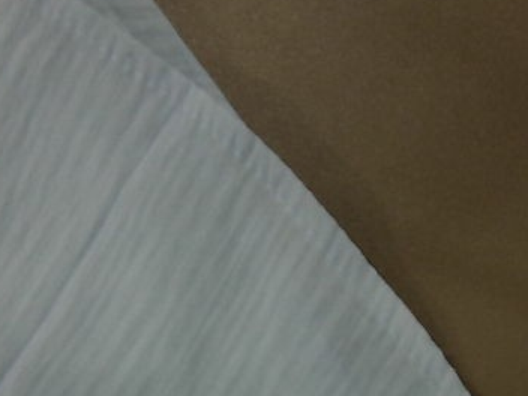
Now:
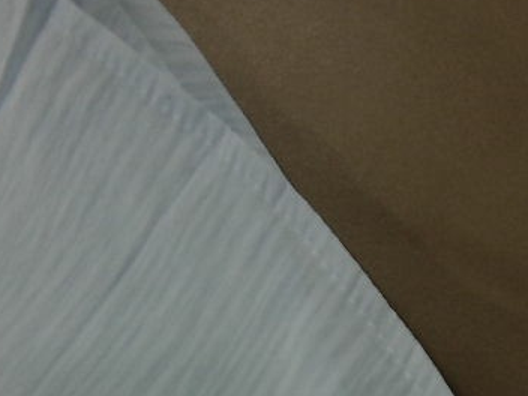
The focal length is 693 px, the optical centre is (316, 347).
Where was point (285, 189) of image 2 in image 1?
[255, 144]
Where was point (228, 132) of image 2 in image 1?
[193, 88]
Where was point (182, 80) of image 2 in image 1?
[141, 36]
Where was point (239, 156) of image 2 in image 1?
[205, 112]
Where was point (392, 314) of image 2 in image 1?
[371, 267]
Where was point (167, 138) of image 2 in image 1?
[129, 98]
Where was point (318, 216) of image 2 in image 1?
[290, 170]
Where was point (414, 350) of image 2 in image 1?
[396, 303]
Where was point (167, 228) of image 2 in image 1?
[134, 192]
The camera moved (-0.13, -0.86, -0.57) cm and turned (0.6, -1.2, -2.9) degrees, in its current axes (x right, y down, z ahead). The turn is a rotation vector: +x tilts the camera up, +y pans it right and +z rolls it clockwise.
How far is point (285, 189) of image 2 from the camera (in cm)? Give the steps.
Match in image 1: (255, 144)
Lens distortion: small
Corrected for the turn = (255, 144) rotated by (-0.6, 1.2, 2.9) degrees = (280, 150)
Shift in y = 150 − 189 = -39 px
Pixels from centre = 150 − 347 = -197 px
Depth = (focal length × move down − pixels from centre × move ahead) ÷ shift = (693 × (-0.86) − (-197) × (-0.57)) ÷ (-39) = (-595.98 − 112.29) ÷ (-39) = -708.27 ÷ (-39) = 18.2 cm
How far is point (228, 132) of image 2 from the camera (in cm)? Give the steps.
Match in image 1: (193, 88)
Lens distortion: small
Corrected for the turn = (193, 88) rotated by (-0.6, 1.2, 2.9) degrees = (221, 92)
Shift in y = 92 − 132 = -40 px
Pixels from centre = 92 − 347 = -255 px
Depth = (focal length × move down − pixels from centre × move ahead) ÷ shift = (693 × (-0.86) − (-255) × (-0.57)) ÷ (-40) = (-595.98 − 145.35) ÷ (-40) = -741.33 ÷ (-40) = 18.5 cm
